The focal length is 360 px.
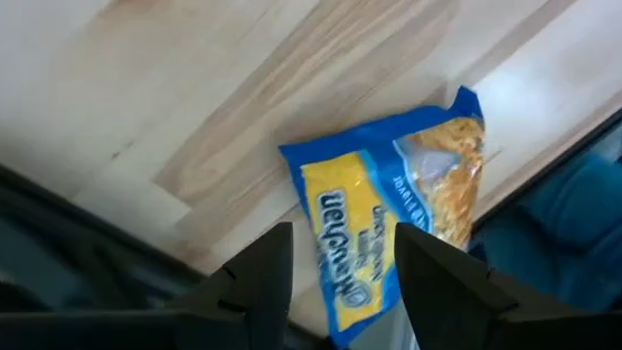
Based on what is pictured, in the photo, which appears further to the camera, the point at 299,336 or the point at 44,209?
the point at 299,336

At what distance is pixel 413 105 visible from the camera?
212 millimetres

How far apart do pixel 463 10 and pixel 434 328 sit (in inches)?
6.69

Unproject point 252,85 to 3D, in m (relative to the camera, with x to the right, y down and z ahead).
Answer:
(-0.027, -0.041, 0.166)

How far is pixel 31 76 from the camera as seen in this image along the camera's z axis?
0.131 metres

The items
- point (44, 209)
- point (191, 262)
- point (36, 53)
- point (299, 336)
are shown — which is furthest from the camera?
point (299, 336)

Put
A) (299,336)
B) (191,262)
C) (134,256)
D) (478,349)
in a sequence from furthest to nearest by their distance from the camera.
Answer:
(299,336)
(191,262)
(134,256)
(478,349)

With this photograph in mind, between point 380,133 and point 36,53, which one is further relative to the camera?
point 380,133

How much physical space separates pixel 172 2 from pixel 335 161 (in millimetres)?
98

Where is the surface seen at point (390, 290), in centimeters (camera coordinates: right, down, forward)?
(5.4, 7.8, 24.5)

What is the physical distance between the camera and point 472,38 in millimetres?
201

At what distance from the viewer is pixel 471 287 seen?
6.6 cm

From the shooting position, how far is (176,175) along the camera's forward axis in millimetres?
177

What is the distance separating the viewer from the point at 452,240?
243 millimetres

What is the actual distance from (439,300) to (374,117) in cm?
14.2

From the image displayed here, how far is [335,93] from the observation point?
0.186 metres

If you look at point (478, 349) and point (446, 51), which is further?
point (446, 51)

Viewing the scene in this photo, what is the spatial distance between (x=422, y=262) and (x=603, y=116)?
31.7cm

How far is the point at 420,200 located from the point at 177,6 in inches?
6.15

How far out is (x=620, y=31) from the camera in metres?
0.247

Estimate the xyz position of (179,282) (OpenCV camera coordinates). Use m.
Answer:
(-0.073, 0.059, 0.200)

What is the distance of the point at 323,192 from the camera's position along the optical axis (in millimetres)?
187

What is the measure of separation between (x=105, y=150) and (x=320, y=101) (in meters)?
0.102
